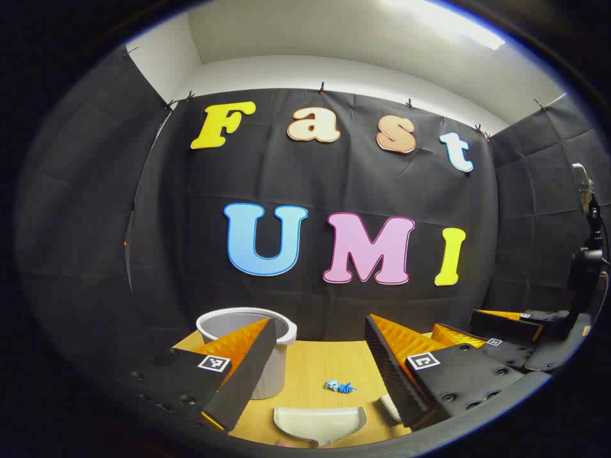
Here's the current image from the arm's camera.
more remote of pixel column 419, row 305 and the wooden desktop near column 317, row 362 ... pixel column 419, row 305
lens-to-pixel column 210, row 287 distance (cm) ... 70.9
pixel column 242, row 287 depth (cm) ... 70.9
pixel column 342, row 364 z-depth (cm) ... 51.1
